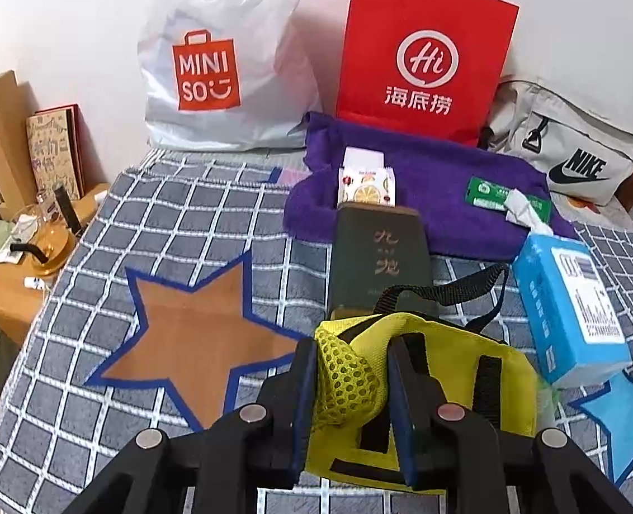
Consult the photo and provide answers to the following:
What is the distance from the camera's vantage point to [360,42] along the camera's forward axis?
1.277 ft

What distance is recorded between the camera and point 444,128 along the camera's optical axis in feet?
1.517

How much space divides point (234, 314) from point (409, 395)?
0.227m

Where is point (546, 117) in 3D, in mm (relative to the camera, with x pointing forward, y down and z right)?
(421, -225, 357)

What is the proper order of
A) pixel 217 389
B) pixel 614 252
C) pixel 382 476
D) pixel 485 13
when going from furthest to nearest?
pixel 614 252 > pixel 485 13 > pixel 217 389 > pixel 382 476

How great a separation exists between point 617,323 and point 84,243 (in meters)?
0.559

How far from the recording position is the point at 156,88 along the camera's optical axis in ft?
1.253

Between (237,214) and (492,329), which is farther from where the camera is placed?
(237,214)

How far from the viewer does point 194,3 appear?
28.2cm

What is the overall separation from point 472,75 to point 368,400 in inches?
18.28

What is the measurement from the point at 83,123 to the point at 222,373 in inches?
26.72

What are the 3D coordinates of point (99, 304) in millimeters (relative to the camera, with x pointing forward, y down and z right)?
(271, 42, -203)

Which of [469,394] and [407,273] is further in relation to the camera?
[407,273]

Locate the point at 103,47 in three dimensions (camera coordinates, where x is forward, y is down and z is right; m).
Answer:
(0.472, -0.397, -0.420)

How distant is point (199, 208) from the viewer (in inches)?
14.85

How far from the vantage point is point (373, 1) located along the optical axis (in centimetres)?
34.3

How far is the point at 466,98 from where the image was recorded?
423 millimetres

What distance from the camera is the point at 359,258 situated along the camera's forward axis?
26.0 centimetres

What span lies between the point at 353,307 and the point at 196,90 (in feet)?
1.055

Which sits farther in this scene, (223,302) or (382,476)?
(223,302)

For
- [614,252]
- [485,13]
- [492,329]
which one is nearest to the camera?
[492,329]

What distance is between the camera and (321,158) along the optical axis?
1.321ft

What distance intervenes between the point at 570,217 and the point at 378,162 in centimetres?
34.0
